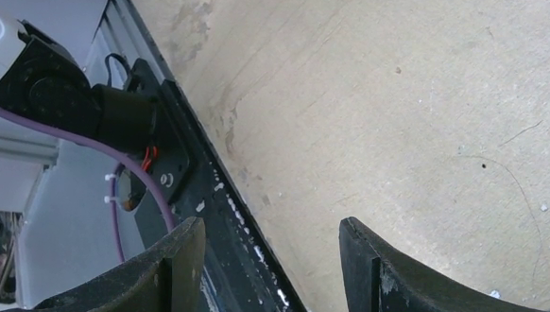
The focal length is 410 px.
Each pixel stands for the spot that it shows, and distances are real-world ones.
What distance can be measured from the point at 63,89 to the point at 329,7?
226 mm

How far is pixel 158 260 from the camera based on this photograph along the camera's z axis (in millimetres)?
99

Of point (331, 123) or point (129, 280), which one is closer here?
point (129, 280)

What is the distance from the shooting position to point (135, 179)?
43.9 centimetres

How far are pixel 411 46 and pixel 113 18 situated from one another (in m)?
0.504

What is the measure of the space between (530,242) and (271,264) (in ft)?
0.532

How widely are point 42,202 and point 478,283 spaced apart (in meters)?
0.740

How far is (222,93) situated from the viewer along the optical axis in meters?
0.364

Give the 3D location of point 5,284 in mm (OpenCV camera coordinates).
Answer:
(-682, 324, 1004)

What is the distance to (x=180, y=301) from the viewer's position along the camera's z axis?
0.106 m

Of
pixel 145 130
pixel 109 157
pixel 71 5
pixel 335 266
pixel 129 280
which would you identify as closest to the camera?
pixel 129 280

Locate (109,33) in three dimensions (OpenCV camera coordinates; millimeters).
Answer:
(-242, -178, 606)

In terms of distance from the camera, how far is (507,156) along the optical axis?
0.182 metres

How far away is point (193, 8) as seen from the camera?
0.432m

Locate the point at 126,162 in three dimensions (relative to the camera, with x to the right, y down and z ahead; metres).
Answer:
(-0.149, 0.007, 0.411)

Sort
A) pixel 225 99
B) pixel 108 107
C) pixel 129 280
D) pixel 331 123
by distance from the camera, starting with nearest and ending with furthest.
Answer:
1. pixel 129 280
2. pixel 331 123
3. pixel 225 99
4. pixel 108 107

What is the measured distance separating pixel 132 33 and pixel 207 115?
0.780 ft

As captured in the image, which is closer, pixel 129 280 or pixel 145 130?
pixel 129 280

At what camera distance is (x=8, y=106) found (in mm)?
327

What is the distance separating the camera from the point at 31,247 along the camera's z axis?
0.734m

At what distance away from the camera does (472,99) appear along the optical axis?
0.650ft

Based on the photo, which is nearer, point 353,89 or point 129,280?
point 129,280

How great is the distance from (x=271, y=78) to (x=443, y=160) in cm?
15.4
